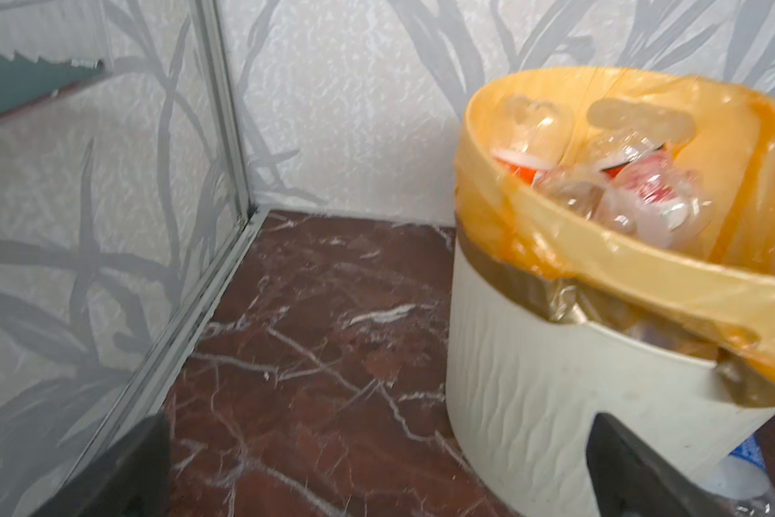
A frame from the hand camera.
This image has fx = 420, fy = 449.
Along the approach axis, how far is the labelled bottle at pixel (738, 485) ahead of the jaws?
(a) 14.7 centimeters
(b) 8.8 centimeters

a

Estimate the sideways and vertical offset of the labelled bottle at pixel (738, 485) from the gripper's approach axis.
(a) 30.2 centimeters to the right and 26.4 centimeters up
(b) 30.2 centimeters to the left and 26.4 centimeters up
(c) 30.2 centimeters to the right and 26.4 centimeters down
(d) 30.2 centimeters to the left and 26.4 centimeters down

c

